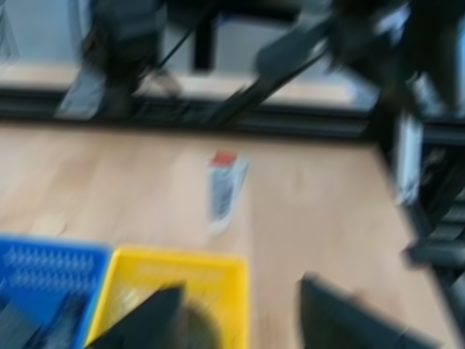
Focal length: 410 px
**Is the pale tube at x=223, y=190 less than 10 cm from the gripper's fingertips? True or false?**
False

